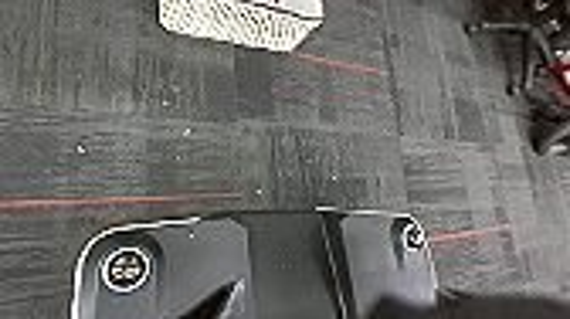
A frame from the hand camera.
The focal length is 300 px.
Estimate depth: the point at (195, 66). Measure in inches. 31.6 inches
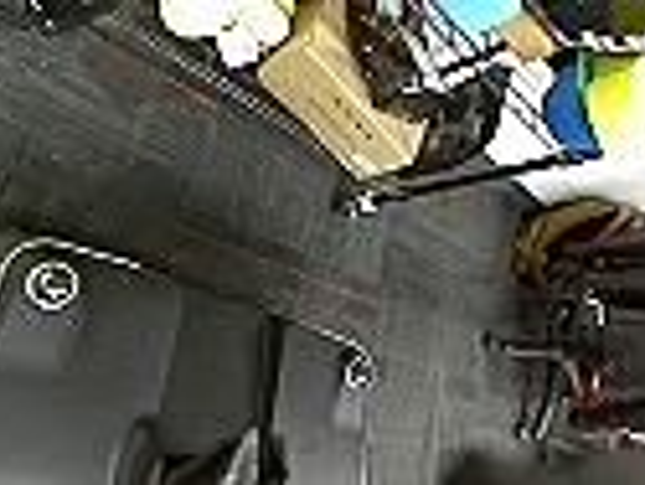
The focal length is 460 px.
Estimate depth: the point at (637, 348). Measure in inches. 52.0 inches
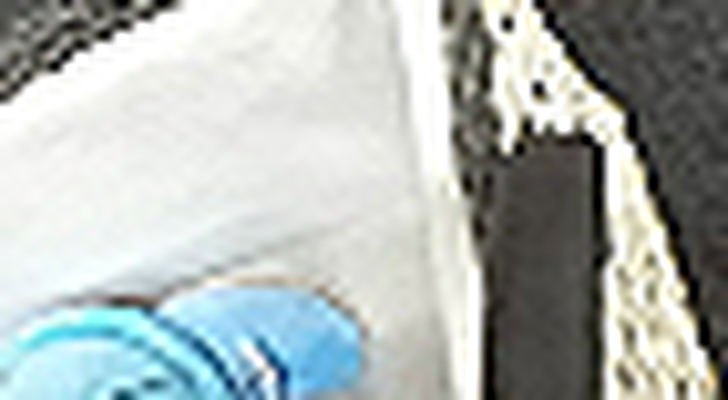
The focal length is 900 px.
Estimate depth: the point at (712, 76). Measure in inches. 12.3 inches
